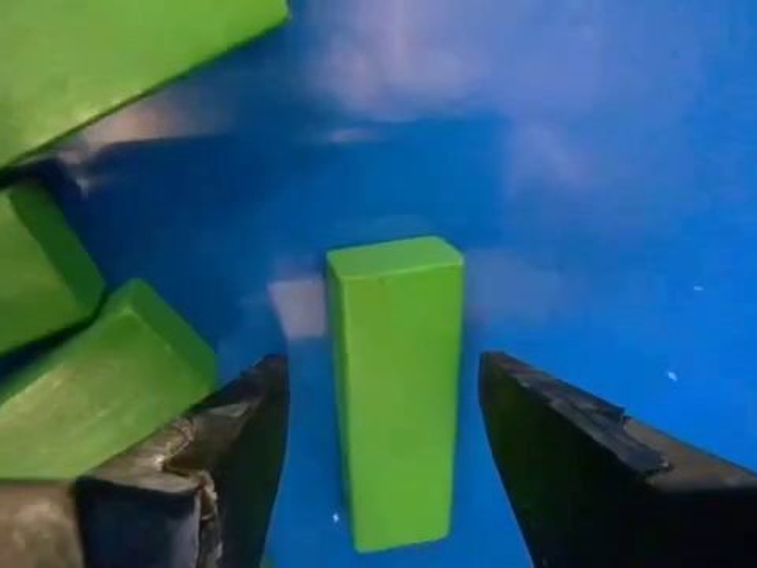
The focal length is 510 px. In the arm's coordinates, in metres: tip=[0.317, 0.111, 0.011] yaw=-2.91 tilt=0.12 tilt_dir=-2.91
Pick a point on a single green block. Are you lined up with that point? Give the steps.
Single green block: pixel (391, 379)
Spot straight below the gripper: (391, 377)
Gap right in the picture ~ -0.001 m
Gap up in the picture ~ 0.003 m
Picture right, in the arm's axes = (cos(yaw), sin(yaw)) = (cos(-2.91), sin(-2.91)) = (-0.973, -0.230)
Picture up, in the arm's axes = (-sin(yaw), cos(yaw)) = (0.230, -0.973)
Move = gap right * picture right + gap up * picture up = -0.001 * (-0.973, -0.230) + 0.003 * (0.230, -0.973) = (0.002, -0.003) m
New position = tip + move = (0.317, 0.111) + (0.002, -0.003) = (0.319, 0.108) m
Length of the move = sqrt(0.002**2 + (-0.003)**2) = 0.004 m
Lined up (within 0.02 m)? 0.004 < 0.02, so yes
